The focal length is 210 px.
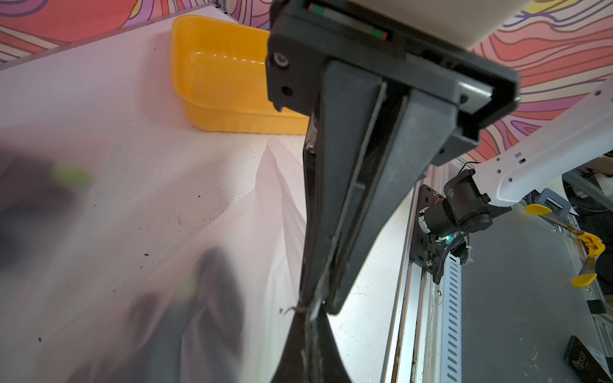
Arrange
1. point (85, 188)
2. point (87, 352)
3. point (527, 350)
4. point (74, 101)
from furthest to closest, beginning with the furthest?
point (527, 350)
point (74, 101)
point (85, 188)
point (87, 352)

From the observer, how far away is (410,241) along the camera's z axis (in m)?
0.430

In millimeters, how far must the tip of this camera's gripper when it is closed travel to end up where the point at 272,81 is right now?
101

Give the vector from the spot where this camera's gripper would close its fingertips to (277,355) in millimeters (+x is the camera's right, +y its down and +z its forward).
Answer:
(-39, 145, 172)

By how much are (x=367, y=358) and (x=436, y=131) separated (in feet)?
1.090

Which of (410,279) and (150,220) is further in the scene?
(410,279)

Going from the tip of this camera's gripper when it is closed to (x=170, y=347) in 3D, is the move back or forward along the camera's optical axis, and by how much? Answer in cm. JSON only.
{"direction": "forward", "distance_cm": 14.2}

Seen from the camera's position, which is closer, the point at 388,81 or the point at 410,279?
the point at 388,81

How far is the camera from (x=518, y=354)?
0.386m

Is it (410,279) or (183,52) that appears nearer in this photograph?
(410,279)

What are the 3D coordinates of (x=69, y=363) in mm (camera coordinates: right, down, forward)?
(-233, 160, 209)

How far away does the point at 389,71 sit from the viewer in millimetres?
78

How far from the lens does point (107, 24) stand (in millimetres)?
439

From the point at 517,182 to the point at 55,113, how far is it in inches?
26.80

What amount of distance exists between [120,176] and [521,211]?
0.944 m

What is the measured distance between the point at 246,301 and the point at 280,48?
0.937 ft

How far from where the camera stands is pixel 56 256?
0.794 ft

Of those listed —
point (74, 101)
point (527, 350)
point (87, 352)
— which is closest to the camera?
point (87, 352)

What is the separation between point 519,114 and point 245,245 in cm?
68.5

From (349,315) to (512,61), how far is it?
1.963 feet

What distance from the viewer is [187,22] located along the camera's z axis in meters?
0.427

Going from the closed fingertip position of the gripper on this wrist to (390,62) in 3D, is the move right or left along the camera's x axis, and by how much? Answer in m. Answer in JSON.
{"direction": "right", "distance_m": 0.030}

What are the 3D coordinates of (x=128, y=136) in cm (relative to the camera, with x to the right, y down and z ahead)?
(-28.3, -7.7, 33.7)

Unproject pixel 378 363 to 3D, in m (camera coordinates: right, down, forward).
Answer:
(0.100, 0.233, 0.304)

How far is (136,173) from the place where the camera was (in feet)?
1.032

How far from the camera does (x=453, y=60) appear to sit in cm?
8.6

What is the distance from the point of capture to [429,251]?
1.374 ft
